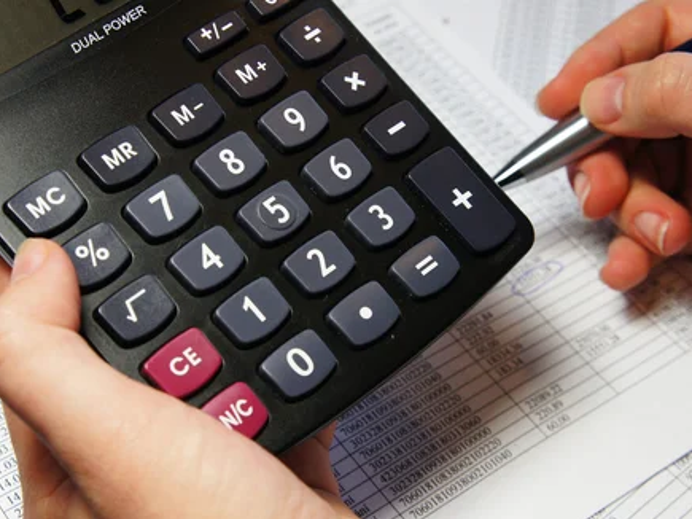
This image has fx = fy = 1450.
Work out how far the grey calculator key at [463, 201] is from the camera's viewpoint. 0.283 m
